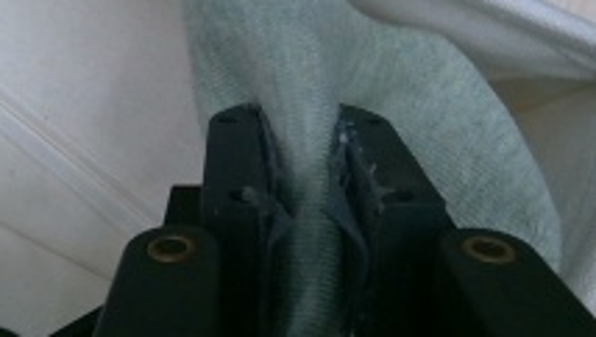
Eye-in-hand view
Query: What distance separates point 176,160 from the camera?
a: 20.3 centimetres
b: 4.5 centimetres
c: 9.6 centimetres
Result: a
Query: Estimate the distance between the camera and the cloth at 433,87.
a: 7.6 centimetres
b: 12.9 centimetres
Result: b
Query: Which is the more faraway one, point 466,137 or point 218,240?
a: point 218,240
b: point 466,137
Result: b
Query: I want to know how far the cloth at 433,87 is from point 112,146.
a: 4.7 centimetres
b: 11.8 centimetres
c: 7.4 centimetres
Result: b
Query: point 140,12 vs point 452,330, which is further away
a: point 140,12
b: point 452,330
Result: a
